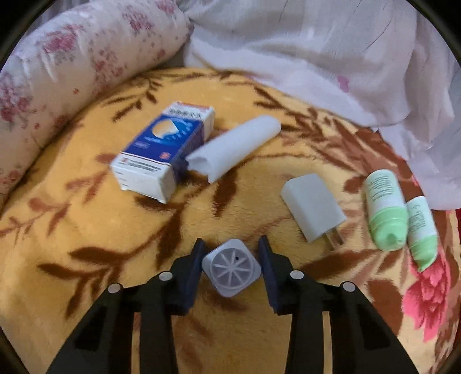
For an observer opposite the camera and looking at it, does the white plug-in charger appear to the left of the white rolled paper tube?
yes
If the photo were cut vertically halfway between the white plug-in charger and the white rolled paper tube, would the white rolled paper tube be on the right or left piece?
left
If fog creeps into the image from the top edge, which of the white plug-in charger or the white rolled paper tube is swallowed first?
the white rolled paper tube
